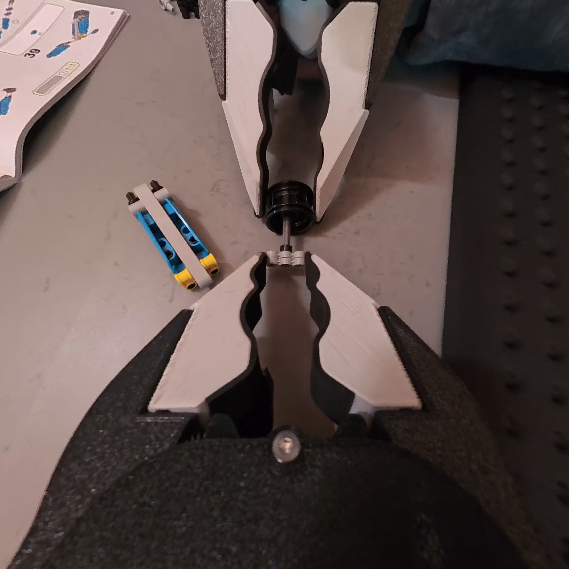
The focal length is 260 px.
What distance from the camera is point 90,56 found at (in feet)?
0.681

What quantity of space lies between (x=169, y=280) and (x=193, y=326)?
0.086 meters

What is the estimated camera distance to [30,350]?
145mm

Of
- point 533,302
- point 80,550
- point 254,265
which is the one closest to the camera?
point 80,550

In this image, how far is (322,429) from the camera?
0.140 m

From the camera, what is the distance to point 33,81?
7.42 inches

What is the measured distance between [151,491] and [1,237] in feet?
0.662

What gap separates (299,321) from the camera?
6.18 inches

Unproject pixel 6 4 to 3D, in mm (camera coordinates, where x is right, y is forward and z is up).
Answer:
(-238, 220, 241)

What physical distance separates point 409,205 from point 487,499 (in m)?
0.177

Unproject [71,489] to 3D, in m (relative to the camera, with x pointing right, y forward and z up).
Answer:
(-0.040, 0.050, -0.039)

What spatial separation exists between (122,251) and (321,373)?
0.500 feet

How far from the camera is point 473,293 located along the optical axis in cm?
15.2

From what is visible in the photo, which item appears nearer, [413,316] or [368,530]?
[368,530]

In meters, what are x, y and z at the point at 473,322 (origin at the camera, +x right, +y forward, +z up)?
(0.109, 0.146, -0.021)

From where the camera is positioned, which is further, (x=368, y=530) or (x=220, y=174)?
(x=220, y=174)

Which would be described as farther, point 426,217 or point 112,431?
point 426,217

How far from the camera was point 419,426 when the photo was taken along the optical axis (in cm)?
5.9

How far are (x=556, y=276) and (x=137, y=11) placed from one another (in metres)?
0.392

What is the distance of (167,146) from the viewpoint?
0.190 meters

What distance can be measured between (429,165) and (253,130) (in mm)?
143

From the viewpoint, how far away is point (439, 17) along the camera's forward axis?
0.182 metres

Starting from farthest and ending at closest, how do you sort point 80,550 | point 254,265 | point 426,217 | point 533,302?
point 426,217, point 533,302, point 254,265, point 80,550
